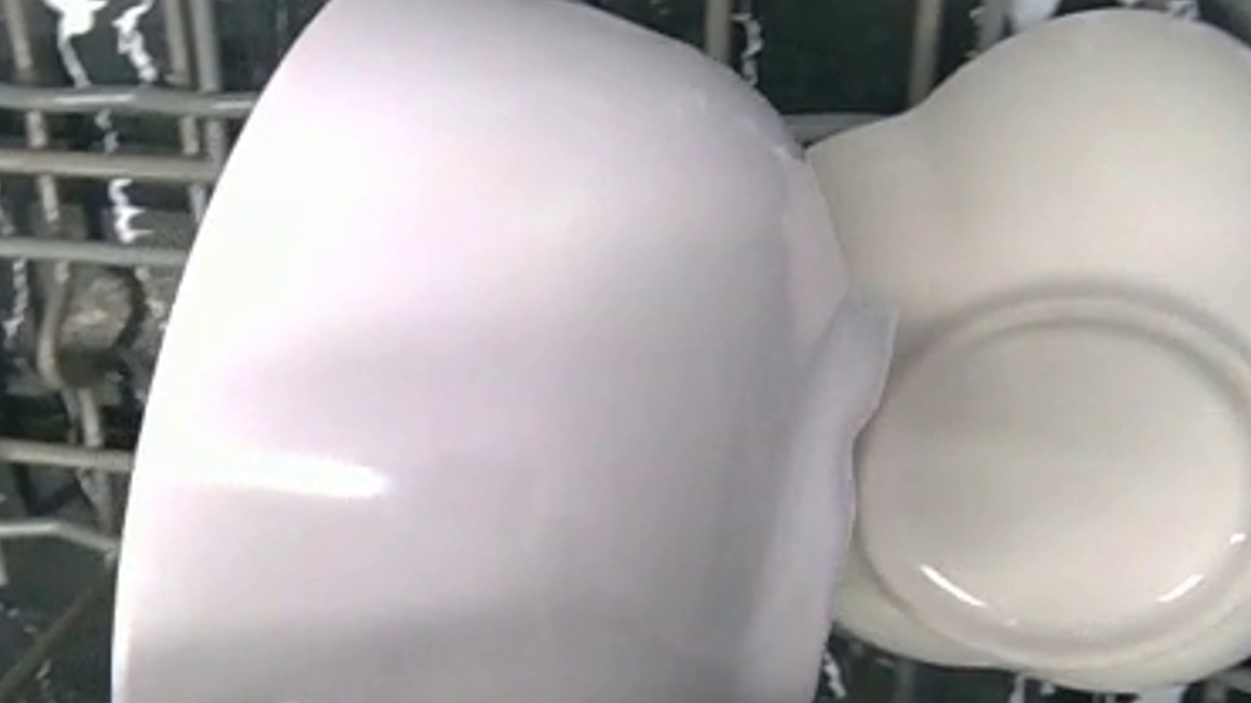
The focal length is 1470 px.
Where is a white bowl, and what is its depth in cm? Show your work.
Pixel: (522, 359)
Opposite edges: (147, 423), (837, 576)
Apparent size = √((837 - 147)² + (576 - 423)²) = 707 px
Physical size ≈ 5.8 cm
Depth = focal length × physical size / apparent size = 1470 × 5.8 / 707 = 12.1 cm
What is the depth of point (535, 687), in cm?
11.6
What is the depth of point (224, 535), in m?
0.112
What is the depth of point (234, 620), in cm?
11.4
